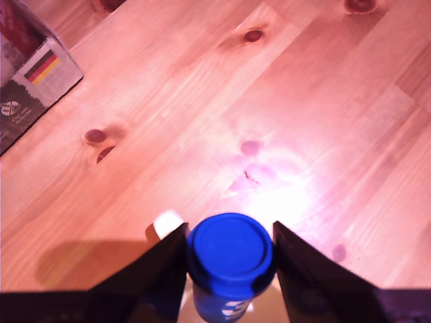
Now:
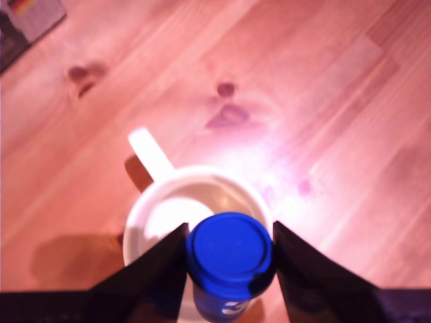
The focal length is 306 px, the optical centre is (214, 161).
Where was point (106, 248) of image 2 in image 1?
hidden
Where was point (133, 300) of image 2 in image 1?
on the gripper
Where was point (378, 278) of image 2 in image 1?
hidden
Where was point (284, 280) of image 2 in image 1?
on the gripper
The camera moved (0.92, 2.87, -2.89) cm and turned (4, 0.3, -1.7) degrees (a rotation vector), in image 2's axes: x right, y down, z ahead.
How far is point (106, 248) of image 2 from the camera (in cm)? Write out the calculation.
Match in image 1: hidden, so can't triangulate
Depth by eye: about 24.6 cm
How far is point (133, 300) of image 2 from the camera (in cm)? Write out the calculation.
Match in image 1: it moves with the camera, so can't triangulate
Depth by eye: about 7.6 cm
